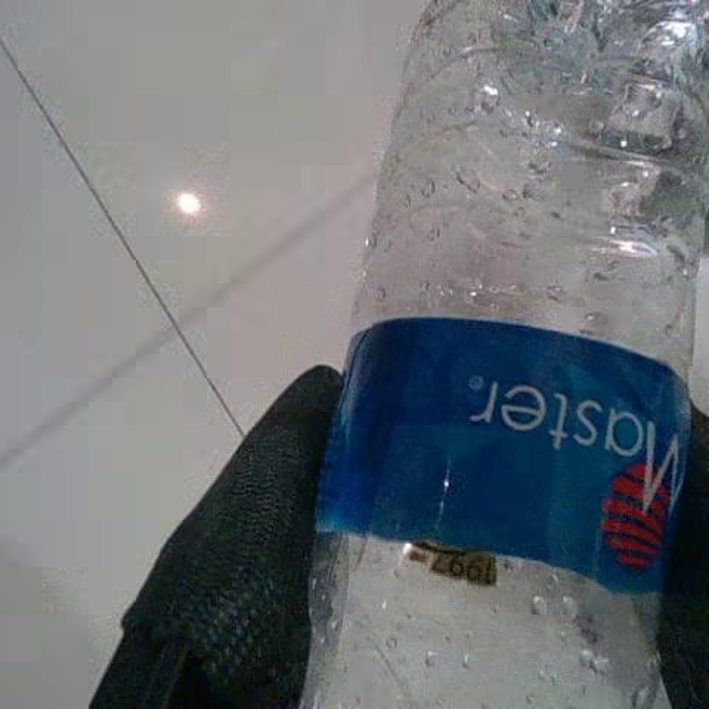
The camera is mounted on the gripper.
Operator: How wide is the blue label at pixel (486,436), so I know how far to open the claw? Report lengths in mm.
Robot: 25 millimeters
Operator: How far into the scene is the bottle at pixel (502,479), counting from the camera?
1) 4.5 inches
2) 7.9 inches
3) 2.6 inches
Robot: 3
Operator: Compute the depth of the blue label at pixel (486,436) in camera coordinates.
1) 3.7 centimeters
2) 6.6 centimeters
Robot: 2
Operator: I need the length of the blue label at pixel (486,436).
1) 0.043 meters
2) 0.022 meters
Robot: 1
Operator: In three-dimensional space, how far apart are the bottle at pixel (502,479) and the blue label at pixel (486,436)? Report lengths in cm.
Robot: 0.5 centimeters
